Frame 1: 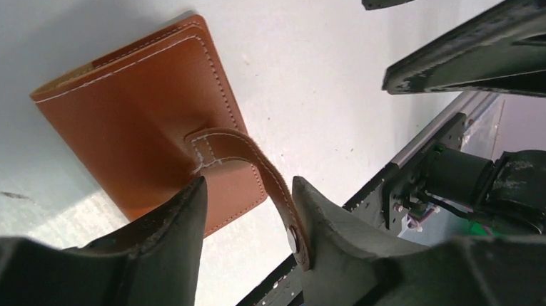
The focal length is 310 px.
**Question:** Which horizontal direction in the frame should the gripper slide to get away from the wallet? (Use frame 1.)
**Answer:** right

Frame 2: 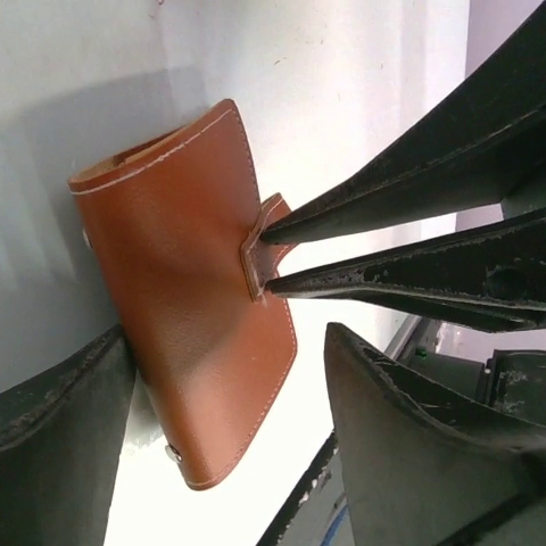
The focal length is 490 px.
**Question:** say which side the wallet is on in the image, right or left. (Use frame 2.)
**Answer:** left

